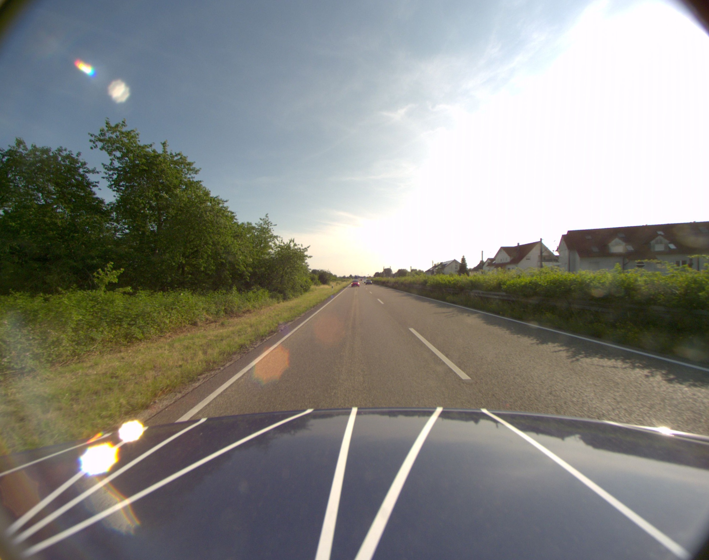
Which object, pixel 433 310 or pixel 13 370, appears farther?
pixel 433 310

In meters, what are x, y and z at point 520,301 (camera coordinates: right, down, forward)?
(6.29, 0.82, 9.54)

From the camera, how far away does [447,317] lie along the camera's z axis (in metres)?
10.3

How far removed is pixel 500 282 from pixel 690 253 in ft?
177

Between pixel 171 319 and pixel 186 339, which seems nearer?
pixel 186 339

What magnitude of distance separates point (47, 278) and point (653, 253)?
71.1 m

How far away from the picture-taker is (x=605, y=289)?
6563mm

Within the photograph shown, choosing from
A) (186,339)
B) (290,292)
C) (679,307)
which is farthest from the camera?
(290,292)

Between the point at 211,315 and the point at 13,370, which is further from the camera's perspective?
the point at 211,315

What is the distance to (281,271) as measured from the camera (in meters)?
24.0

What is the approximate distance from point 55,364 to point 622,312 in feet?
43.6

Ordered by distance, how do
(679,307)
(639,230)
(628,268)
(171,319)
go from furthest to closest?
(639,230) → (628,268) → (171,319) → (679,307)

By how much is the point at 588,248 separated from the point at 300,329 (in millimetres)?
58301

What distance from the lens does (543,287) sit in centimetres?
840

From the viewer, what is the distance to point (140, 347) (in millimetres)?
7943

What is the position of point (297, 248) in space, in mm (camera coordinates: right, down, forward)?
(-5376, -2982, 23592)

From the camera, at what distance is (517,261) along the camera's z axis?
64.0m

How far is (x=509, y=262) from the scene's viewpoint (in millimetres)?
67858

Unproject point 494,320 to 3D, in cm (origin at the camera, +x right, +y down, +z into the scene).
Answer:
(515, 149, 922)

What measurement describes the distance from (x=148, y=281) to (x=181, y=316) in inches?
300

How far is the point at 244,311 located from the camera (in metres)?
15.0

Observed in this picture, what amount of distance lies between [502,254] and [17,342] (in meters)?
82.8

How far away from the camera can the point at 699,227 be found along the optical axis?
42259 mm
